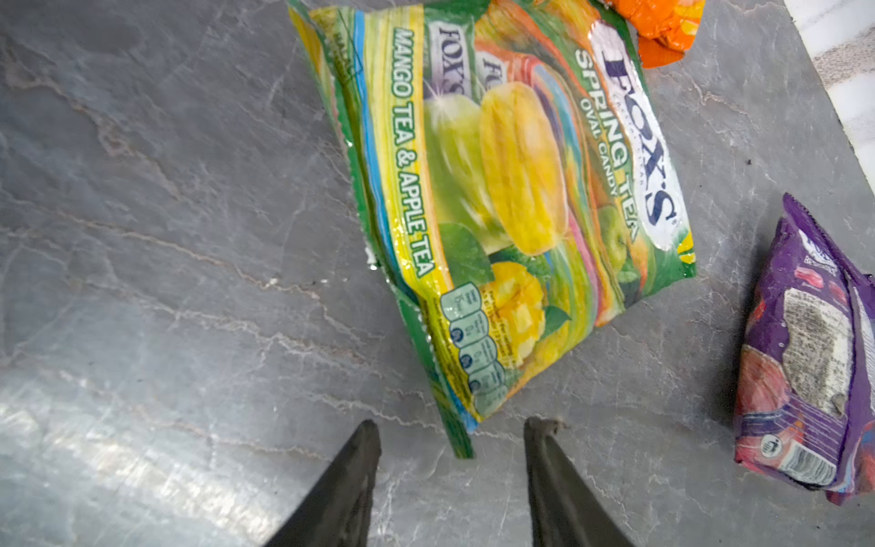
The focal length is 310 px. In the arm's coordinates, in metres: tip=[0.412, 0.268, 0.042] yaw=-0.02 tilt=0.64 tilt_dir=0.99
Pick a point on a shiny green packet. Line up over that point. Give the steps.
Shiny green packet: at (511, 199)
Where the gripper would land: (444, 438)
Error right in the image ≈ 0.018 m
Error up in the image ≈ 0.070 m
Image right, in the arm's axes = (cos(yaw), sin(yaw)) = (cos(-0.02), sin(-0.02)) = (1.000, -0.020)
Image up, in the arm's axes = (-sin(yaw), cos(yaw)) = (0.020, 1.000)
Move = error right × image right + error up × image up = 0.018 × (1.000, -0.020) + 0.070 × (0.020, 1.000) = (0.019, 0.070) m
New position = tip + move = (0.412, 0.268) + (0.019, 0.070) = (0.431, 0.338) m
Length of the move = √(0.019² + 0.070²) = 0.073 m
Lined up before moving (within 0.02 m)? 0.073 ≥ 0.02, so no
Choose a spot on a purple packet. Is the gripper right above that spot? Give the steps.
Purple packet: at (805, 369)
Where the gripper would land: (444, 438)
Error right in the image ≈ 0.214 m
Error up in the image ≈ 0.003 m
Image right, in the arm's axes = (cos(yaw), sin(yaw)) = (cos(-0.02), sin(-0.02)) = (1.000, -0.020)
Image up, in the arm's axes = (-sin(yaw), cos(yaw)) = (0.020, 1.000)
Move = error right × image right + error up × image up = 0.214 × (1.000, -0.020) + 0.003 × (0.020, 1.000) = (0.214, -0.001) m
New position = tip + move = (0.412, 0.268) + (0.214, -0.001) = (0.626, 0.267) m
Length of the move = √(0.214² + (-0.001)²) = 0.214 m
Lined up (within 0.02 m)? 0.214 ≥ 0.02, so no
